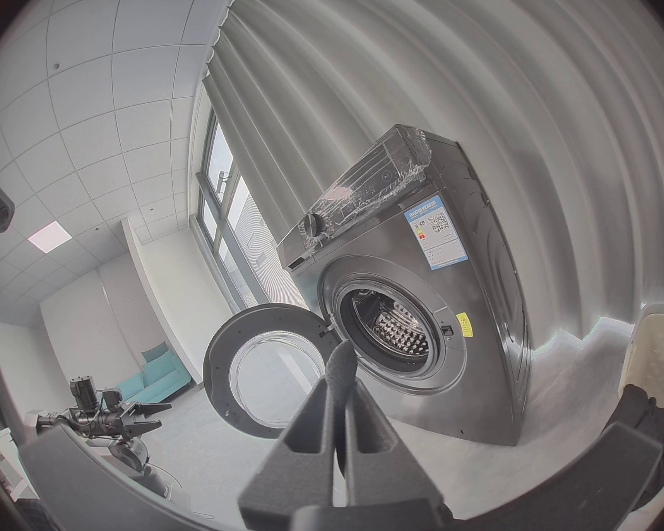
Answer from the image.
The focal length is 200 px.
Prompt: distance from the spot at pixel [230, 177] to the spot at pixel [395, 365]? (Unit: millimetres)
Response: My estimate is 2455 millimetres.

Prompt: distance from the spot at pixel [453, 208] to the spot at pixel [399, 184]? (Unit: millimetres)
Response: My estimate is 91 millimetres.

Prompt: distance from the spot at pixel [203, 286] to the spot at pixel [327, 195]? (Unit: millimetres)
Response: My estimate is 3952 millimetres.

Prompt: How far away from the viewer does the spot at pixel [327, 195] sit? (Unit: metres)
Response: Looks like 0.432 metres.

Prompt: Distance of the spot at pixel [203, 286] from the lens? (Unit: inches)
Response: That's 136.8 inches.

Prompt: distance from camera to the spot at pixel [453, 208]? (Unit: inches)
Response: It's about 10.6 inches away.

